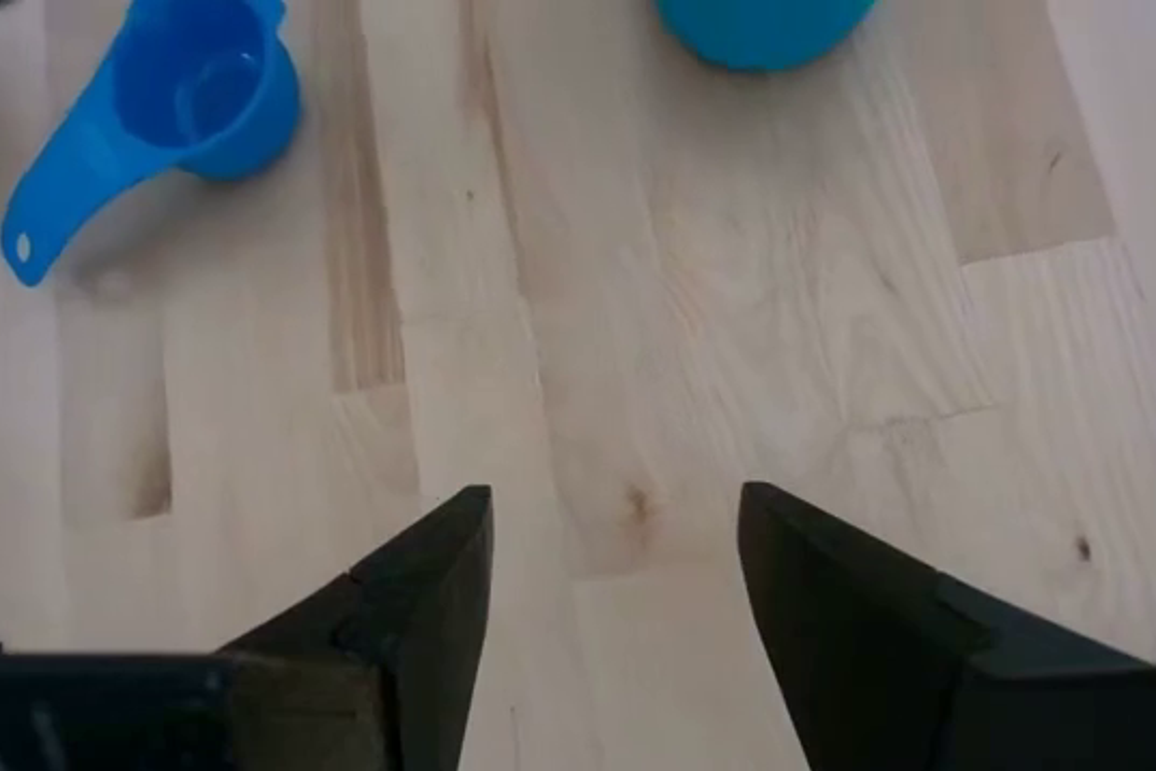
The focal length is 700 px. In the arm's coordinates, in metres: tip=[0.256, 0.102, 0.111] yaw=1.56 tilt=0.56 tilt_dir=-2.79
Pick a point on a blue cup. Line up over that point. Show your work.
Blue cup: at (186, 104)
Going straight down, the gripper lands at: (658, 507)
Offset right in the image ≈ -0.176 m
Offset up in the image ≈ 0.153 m
Image right, in the arm's axes = (cos(yaw), sin(yaw)) = (cos(1.56), sin(1.56)) = (0.011, 1.000)
Image up, in the arm's axes = (-sin(yaw), cos(yaw)) = (-1.000, 0.011)
Move = offset right × image right + offset up × image up = -0.176 × (0.011, 1.000) + 0.153 × (-1.000, 0.011) = (-0.155, -0.174) m
Goal = tip + move = (0.256, 0.102) + (-0.155, -0.174) = (0.101, -0.072) m
Length of the move = √((-0.155)² + (-0.174)²) = 0.233 m
Lined up before moving (within 0.02 m)? 0.233 ≥ 0.02, so no
